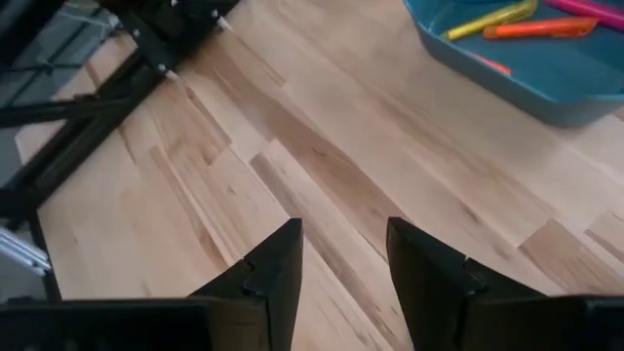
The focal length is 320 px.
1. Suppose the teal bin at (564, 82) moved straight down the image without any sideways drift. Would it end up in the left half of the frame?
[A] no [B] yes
[A]
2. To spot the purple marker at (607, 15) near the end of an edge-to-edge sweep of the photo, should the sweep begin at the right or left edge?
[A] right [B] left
[B]
